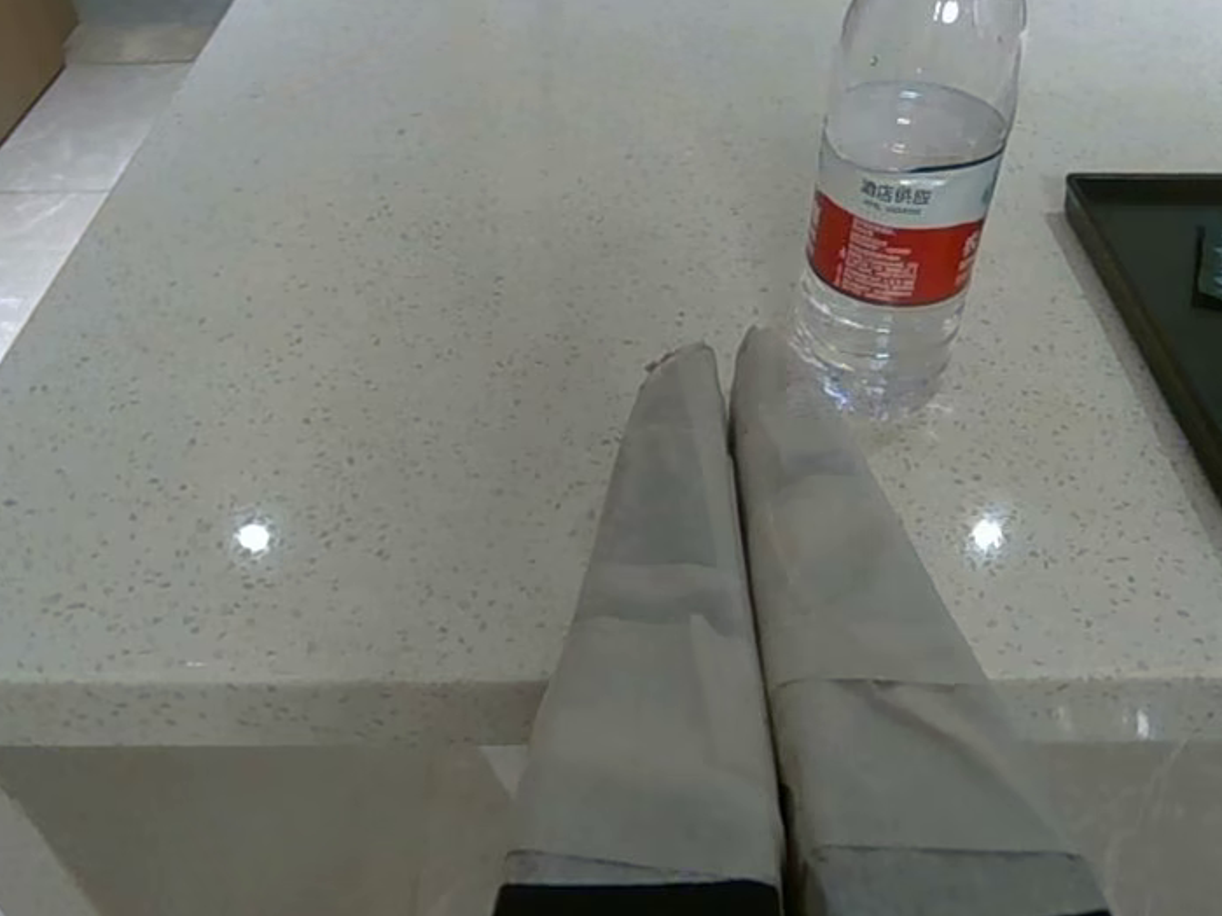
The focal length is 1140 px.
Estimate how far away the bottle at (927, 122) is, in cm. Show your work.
Physical span ≈ 6.1 cm
Edge pixels: (828, 106), (1008, 135)
Apparent span = √((1008 − 828)² + (135 − 106)²) = 182 px
Distance = focal length × physical span / apparent span = 1140 × 6.1 / 182 = 38.2 cm
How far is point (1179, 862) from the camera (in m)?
1.162
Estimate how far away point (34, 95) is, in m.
2.306
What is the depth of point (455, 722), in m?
0.378
